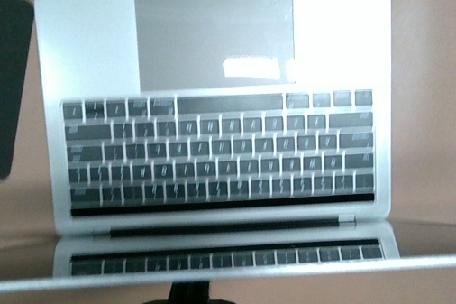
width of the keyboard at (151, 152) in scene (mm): 94
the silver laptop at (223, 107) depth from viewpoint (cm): 30.5
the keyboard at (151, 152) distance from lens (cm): 30.7
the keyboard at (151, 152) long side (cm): 27.3
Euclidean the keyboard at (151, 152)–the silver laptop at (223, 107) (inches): 2.9
